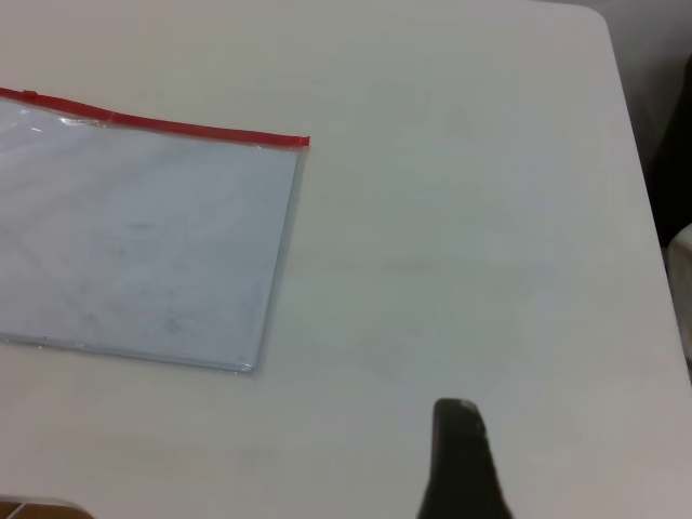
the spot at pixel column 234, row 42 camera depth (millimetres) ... 678
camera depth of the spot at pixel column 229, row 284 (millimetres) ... 526
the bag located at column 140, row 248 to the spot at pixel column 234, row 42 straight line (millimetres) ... 261
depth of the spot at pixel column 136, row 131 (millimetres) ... 606
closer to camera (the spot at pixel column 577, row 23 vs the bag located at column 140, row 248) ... bag located at column 140, row 248
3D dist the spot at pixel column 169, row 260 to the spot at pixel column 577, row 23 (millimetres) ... 516
